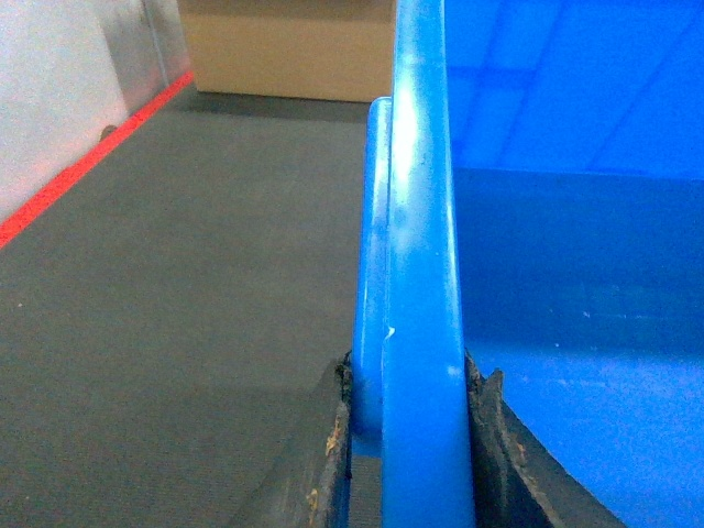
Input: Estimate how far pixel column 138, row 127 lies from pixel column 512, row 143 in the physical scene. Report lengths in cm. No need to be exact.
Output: 81 centimeters.
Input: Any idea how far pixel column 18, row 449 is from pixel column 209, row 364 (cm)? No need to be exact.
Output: 16 centimeters.
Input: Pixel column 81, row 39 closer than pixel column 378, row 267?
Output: No.
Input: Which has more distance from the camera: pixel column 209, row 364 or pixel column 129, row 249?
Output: Pixel column 129, row 249.
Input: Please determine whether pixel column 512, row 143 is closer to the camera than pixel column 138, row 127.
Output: Yes.
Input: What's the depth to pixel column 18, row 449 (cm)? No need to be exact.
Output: 36 centimeters.
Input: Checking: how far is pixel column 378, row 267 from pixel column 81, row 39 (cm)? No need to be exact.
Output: 93 centimeters.
